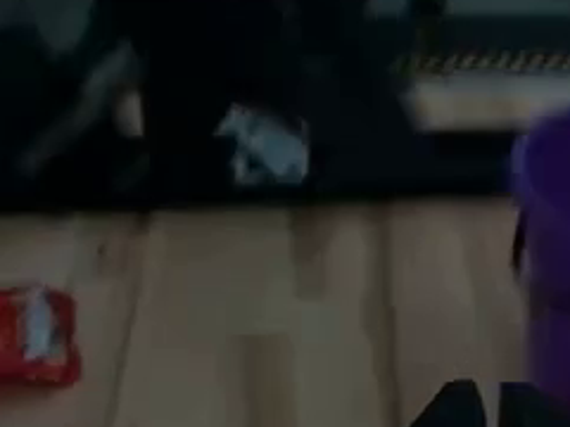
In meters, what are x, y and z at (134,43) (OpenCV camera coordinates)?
(-0.091, -0.105, 0.517)

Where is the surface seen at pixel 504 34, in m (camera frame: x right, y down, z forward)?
(0.869, -0.709, 3.012)

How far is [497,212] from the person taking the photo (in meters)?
0.55

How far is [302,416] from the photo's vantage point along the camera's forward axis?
403mm

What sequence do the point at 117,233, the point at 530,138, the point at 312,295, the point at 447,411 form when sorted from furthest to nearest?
the point at 117,233 → the point at 312,295 → the point at 530,138 → the point at 447,411

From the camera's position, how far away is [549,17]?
10.332 ft

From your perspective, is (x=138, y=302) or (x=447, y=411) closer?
(x=447, y=411)

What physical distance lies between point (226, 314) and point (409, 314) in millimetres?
110

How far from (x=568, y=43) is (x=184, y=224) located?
8.912 feet

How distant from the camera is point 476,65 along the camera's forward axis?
2.77 meters

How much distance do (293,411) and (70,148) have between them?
27.3 cm

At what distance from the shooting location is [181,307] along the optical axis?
1.584ft

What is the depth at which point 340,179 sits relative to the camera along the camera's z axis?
0.57 metres

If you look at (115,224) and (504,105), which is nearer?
(115,224)

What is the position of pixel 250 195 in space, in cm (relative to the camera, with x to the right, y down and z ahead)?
(-2.2, -1.2, 56.3)

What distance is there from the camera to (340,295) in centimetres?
48.4

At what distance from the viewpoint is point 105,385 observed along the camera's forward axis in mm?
434

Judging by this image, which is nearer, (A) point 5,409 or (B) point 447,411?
(B) point 447,411

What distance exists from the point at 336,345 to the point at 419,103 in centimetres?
30.4

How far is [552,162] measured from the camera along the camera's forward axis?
385 millimetres

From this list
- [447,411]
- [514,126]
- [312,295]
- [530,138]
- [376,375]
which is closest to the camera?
[447,411]

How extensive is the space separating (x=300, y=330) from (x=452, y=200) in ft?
0.57

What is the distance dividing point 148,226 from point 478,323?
239 millimetres
